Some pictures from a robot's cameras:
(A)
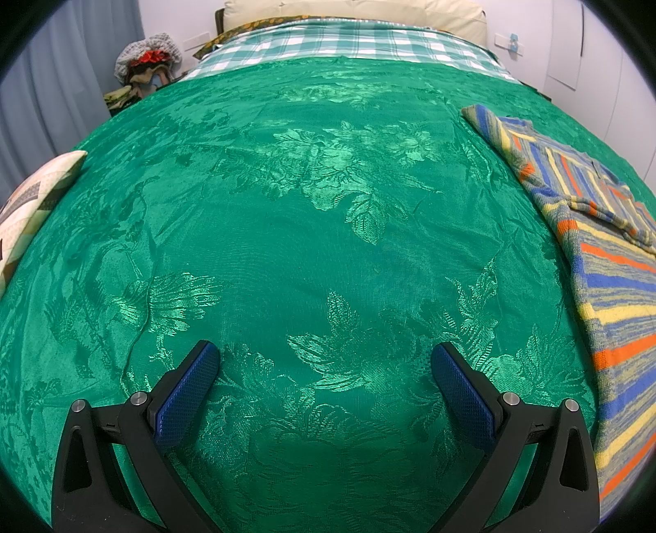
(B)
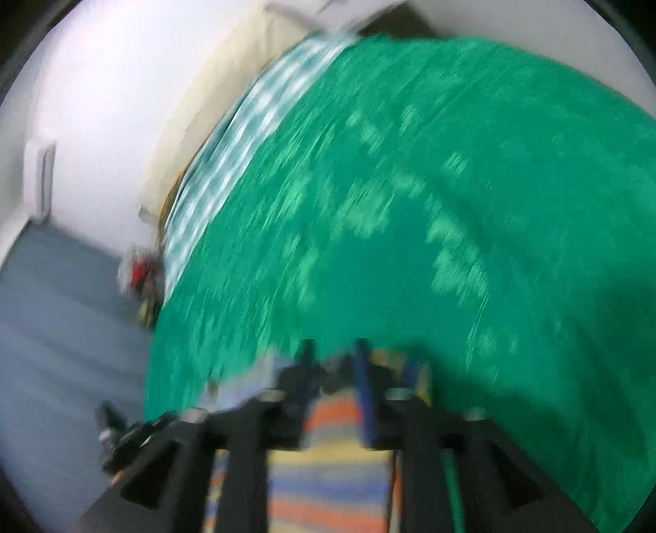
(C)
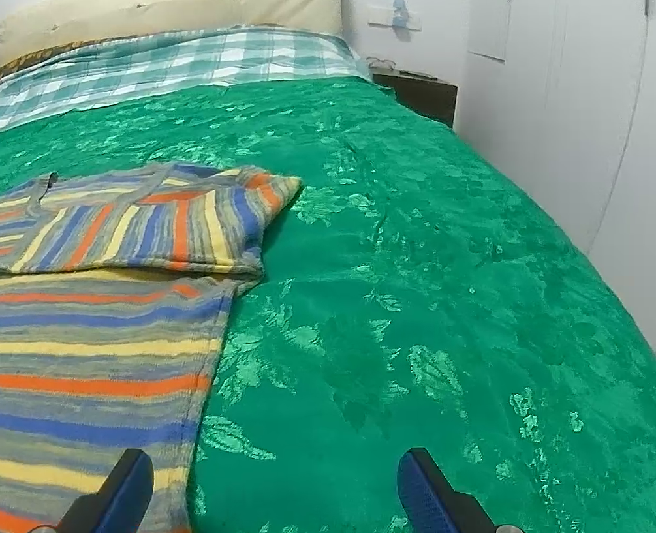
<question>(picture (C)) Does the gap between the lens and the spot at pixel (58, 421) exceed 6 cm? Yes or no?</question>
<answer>Yes</answer>
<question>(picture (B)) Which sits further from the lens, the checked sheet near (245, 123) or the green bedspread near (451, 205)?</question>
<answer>The checked sheet</answer>
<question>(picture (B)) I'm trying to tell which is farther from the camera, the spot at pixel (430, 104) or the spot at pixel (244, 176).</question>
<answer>The spot at pixel (244, 176)</answer>
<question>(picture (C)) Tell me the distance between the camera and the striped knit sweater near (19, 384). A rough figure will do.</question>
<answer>16 cm</answer>
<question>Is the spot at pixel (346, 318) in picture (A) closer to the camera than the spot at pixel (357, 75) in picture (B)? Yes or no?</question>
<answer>Yes</answer>
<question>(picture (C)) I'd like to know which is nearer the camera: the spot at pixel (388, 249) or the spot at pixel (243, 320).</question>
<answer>The spot at pixel (243, 320)</answer>
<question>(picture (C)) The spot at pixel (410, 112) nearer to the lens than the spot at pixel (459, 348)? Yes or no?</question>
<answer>No</answer>
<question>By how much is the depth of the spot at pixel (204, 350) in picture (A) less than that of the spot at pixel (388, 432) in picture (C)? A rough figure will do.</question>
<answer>6 cm</answer>
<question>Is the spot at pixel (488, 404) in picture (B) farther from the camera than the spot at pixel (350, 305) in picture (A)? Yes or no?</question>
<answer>No</answer>
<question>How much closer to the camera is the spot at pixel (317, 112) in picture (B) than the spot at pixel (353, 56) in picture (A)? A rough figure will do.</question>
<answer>27 cm</answer>
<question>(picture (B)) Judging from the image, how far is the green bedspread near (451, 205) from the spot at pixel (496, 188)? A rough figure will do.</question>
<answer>3 cm</answer>
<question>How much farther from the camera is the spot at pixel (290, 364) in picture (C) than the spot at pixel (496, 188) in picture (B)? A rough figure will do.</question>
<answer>7 cm</answer>
